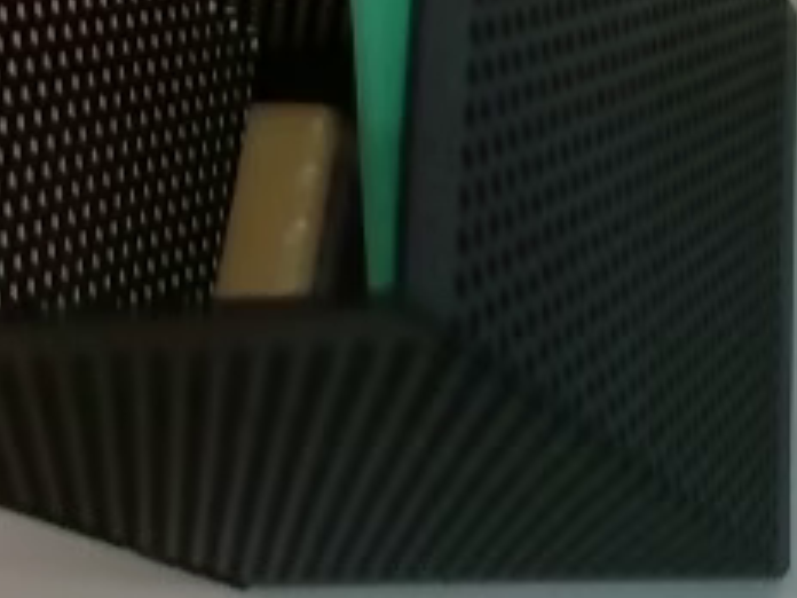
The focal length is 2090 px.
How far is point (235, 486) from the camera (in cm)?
19.6
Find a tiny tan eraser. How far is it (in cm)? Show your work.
Position in the image: (290, 146)
Endpoints: (236, 195), (324, 212)
Span in the image = sqrt((324 - 236)**2 + (212 - 195)**2) = 90 px
Actual span ~ 1.1 cm
Depth = focal length * actual span / span in the image = 2090 * 1.1 / 90 = 25.5 cm
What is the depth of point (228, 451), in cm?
18.1
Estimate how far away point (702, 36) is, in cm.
21.3
